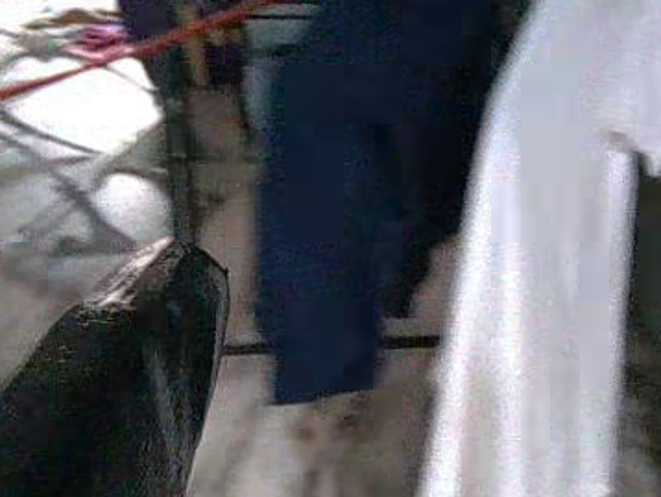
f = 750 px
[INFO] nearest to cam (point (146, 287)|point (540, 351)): point (146, 287)
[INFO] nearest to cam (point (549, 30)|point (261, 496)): point (549, 30)
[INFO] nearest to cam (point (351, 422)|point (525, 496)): point (525, 496)
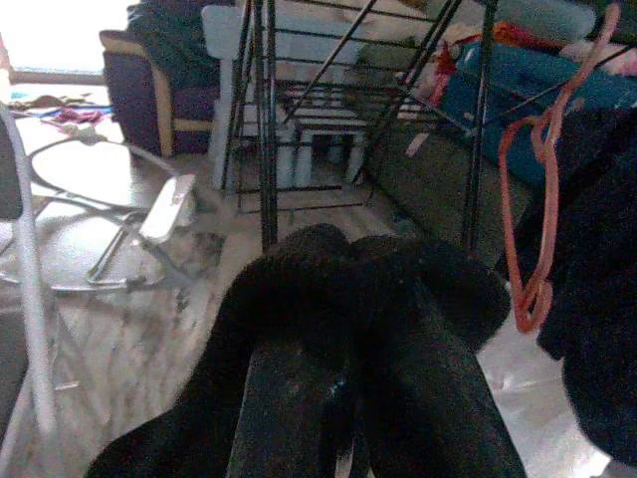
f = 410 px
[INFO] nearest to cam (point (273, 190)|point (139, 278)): point (273, 190)
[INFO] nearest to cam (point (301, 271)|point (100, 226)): point (301, 271)
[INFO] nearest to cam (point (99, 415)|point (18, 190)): point (18, 190)
